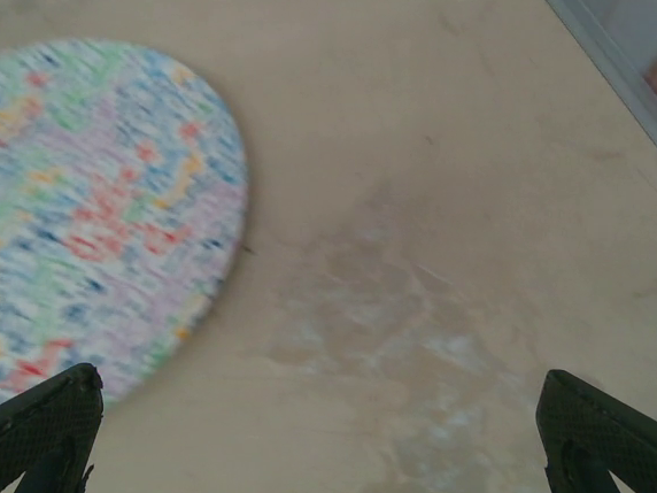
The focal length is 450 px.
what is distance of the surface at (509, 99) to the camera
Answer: approximately 10.8 inches
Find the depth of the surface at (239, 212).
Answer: approximately 9.4 inches
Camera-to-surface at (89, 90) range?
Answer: approximately 11.3 inches
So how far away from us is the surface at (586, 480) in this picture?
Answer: approximately 3.3 inches
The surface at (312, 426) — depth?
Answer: approximately 8.2 inches
